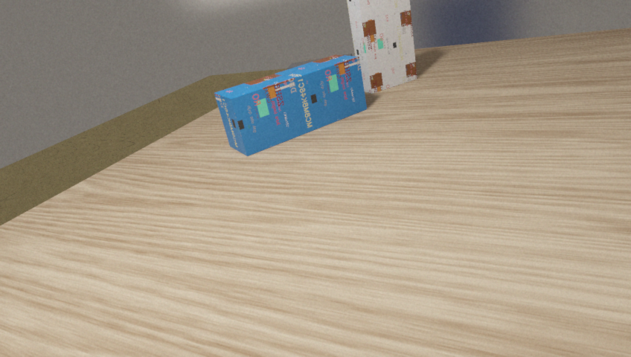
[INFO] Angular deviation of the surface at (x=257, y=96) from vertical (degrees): 0°
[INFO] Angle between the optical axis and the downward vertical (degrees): 65°
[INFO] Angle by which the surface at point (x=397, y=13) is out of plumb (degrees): 0°
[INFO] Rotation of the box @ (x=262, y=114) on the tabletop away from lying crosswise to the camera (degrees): 32°
